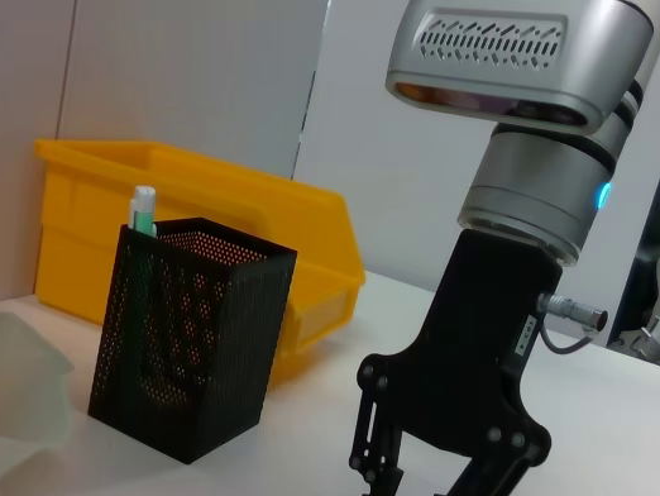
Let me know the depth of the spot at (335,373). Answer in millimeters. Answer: 570
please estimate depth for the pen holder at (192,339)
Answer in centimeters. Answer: 39.3
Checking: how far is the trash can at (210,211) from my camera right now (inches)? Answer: 19.5
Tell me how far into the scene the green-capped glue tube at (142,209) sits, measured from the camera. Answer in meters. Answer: 0.414
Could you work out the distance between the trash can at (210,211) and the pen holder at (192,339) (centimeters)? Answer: 12.5
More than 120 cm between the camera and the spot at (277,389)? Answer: no
